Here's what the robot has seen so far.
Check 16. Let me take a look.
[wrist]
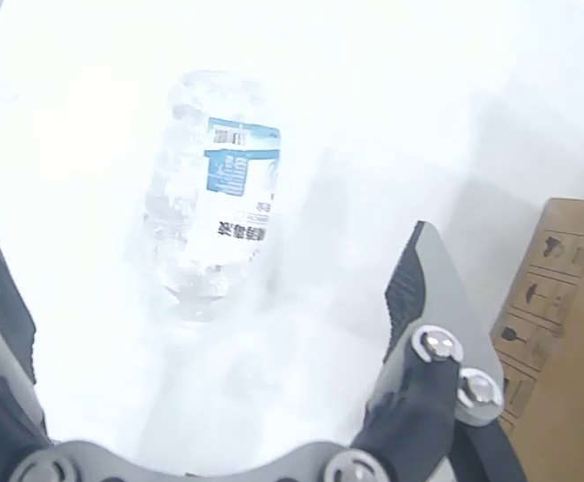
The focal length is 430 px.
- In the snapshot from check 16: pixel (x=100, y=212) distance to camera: 280 millimetres
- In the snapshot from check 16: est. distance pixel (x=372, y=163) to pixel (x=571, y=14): 227 millimetres
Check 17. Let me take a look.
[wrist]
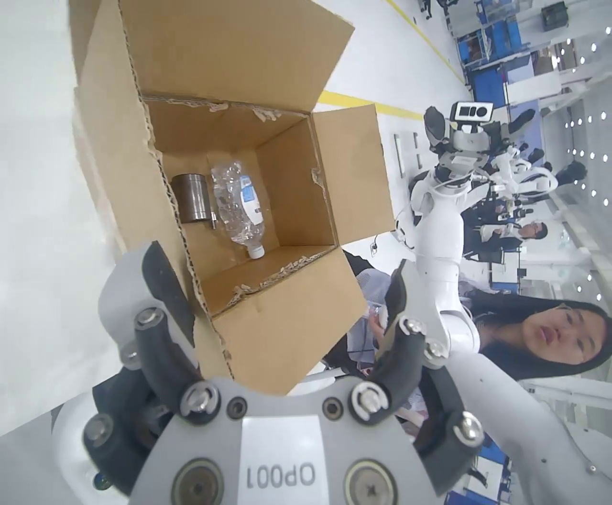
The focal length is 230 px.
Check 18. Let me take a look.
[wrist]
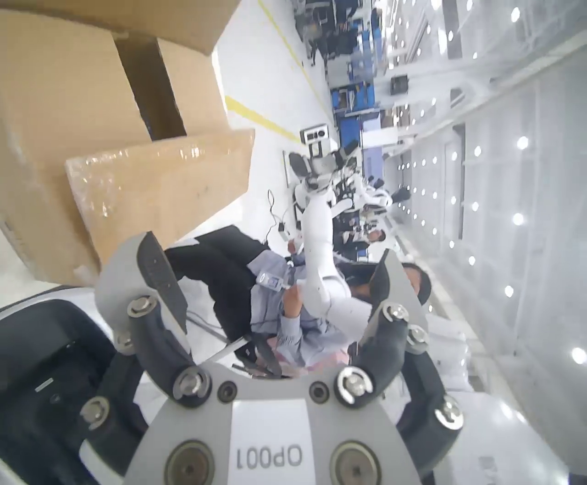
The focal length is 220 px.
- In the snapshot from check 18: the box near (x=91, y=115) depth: 180 millimetres
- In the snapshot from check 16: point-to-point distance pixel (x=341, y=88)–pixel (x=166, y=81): 132 millimetres
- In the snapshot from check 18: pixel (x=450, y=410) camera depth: 61 millimetres
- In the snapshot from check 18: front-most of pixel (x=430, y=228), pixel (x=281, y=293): Pixel (x=281, y=293)
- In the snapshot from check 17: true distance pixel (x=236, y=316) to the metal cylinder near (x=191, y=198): 202 millimetres
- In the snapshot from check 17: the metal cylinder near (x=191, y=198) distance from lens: 349 millimetres
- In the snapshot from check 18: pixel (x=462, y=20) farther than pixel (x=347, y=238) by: 935 millimetres
